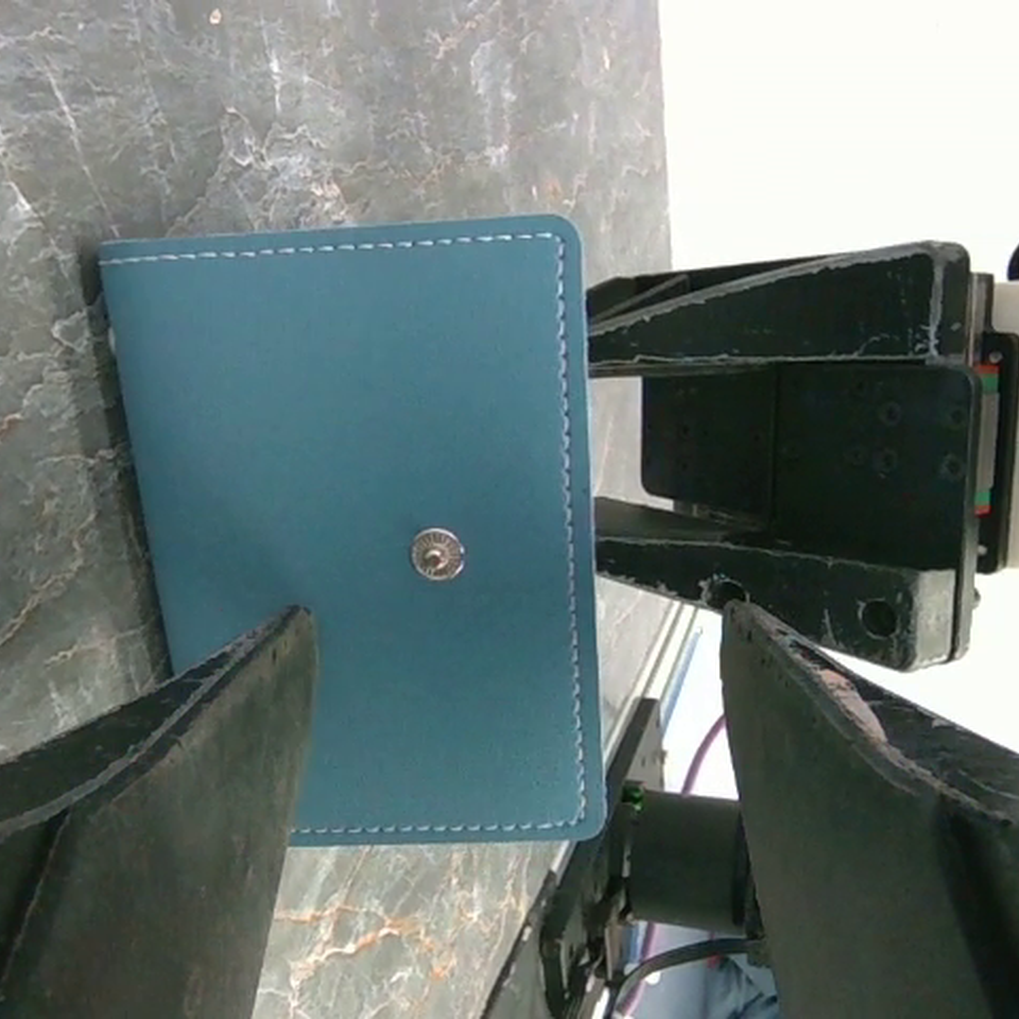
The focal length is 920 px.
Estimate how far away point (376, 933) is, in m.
0.243
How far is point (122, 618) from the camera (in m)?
0.157
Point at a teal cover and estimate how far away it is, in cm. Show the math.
Position in the image: (351, 361)
Opposite edges: (339, 230), (375, 840)
Size in pixels = √((375 − 339)² + (840 − 230)²) = 611 px
Actual size ≈ 10.3 cm
Distance from the camera = focal length × actual size / size in pixels = 920 × 10.3 / 611 = 15.5 cm
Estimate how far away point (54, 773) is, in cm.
8.2
